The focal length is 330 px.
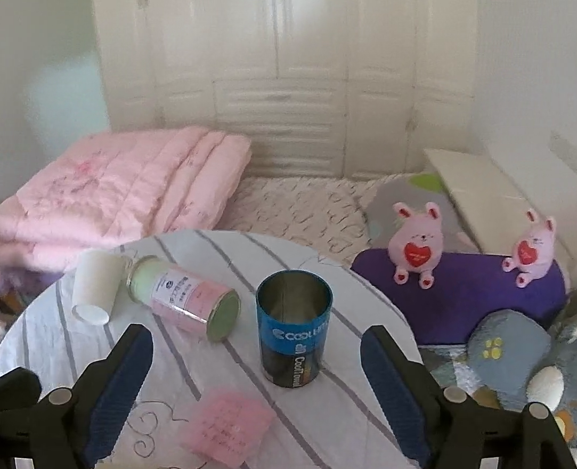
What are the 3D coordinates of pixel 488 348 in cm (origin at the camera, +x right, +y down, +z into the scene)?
(44.1, 23.8, 58.7)

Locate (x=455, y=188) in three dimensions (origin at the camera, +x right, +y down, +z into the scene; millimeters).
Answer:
(681, -186, 1203)

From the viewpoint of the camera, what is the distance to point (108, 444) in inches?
2.57

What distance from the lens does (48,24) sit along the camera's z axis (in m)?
1.831

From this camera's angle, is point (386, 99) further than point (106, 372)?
Yes

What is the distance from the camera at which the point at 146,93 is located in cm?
184.6

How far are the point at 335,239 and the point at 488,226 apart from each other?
0.569 metres

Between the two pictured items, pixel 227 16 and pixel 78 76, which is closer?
pixel 227 16

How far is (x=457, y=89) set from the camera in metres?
1.633

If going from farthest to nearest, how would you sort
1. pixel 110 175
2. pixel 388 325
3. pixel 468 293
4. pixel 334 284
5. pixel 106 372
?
pixel 110 175
pixel 468 293
pixel 334 284
pixel 388 325
pixel 106 372

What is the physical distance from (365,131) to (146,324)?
1788mm

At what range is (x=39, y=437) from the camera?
49mm

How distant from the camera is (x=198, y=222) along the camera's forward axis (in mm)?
1024

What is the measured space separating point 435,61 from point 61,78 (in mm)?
2922

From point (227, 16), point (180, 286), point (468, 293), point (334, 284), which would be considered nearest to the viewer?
point (180, 286)

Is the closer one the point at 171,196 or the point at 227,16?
the point at 171,196

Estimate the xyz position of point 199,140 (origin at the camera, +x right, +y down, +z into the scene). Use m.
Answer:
(-0.410, -0.445, 1.462)

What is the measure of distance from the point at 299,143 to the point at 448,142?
0.947m

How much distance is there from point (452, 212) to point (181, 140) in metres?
1.168

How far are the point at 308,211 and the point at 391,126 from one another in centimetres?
89.0

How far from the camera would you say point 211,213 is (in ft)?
3.567

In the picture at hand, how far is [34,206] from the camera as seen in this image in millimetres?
915

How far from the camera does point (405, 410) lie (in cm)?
7.8
